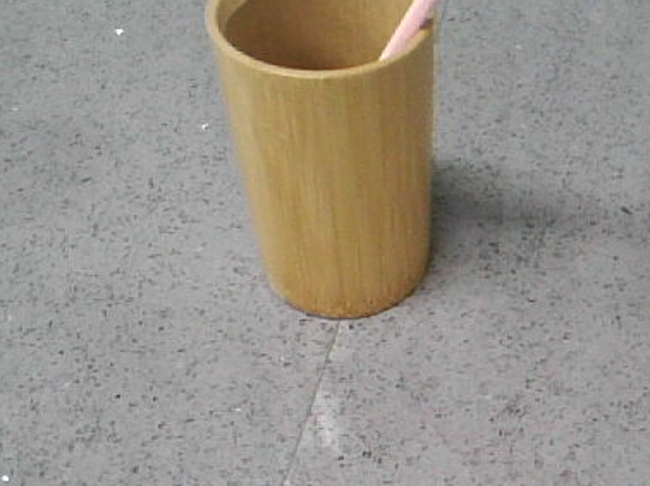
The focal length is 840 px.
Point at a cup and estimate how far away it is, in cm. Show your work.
Location: (332, 121)
Endpoints: (237, 155), (431, 111)
Size in pixels = √((431 − 237)² + (155 − 111)²) = 199 px
Real size ≈ 7.7 cm
Depth = focal length × real size ÷ size in pixels = 840 × 7.7 ÷ 199 = 32.5 cm
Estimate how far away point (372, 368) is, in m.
0.368
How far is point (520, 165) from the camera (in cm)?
44.7
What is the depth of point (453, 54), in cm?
50.9
